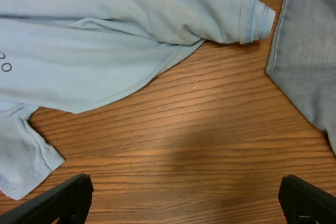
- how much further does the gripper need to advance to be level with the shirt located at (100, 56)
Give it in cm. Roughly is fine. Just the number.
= 21
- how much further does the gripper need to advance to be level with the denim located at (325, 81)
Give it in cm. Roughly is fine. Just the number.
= 17
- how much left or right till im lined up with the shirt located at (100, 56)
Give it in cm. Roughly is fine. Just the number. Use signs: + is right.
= -12
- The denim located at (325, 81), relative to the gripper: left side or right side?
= right
